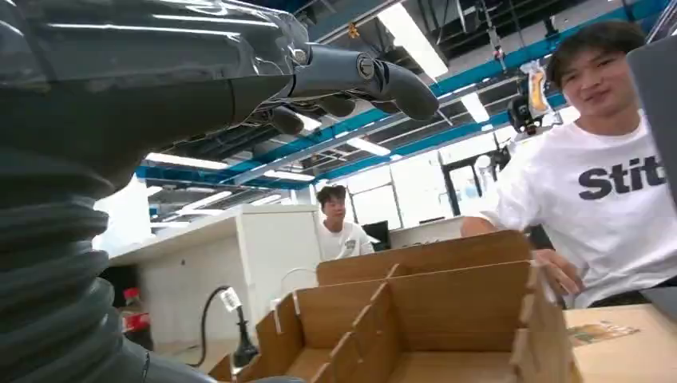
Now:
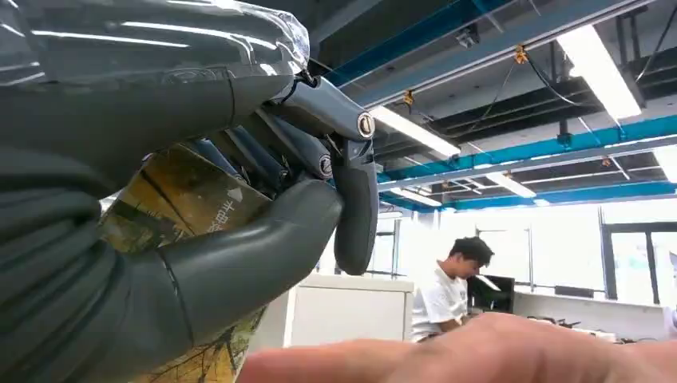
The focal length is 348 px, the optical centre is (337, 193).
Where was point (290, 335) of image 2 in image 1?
[244, 256]
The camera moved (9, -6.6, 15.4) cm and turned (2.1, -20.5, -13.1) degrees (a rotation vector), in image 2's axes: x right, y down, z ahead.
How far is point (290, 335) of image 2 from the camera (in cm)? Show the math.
Same point in image 1: (244, 256)
Lens distortion: small
With the camera's turn undone = (244, 256) rotated by (-2.1, 20.5, 13.1) degrees = (357, 259)
Parallax in y = 259 - 335 = -76 px
Pixels from centre = 259 - 193 = 66 px
Depth = (focal length * move down - pixels from centre * move ahead) / parallax = (348 * (-6.6) - 66 * 15.4) / (-76) = (-2296.8 - 1016.4) / (-76) = -3313.2 / (-76) = 43.6 cm
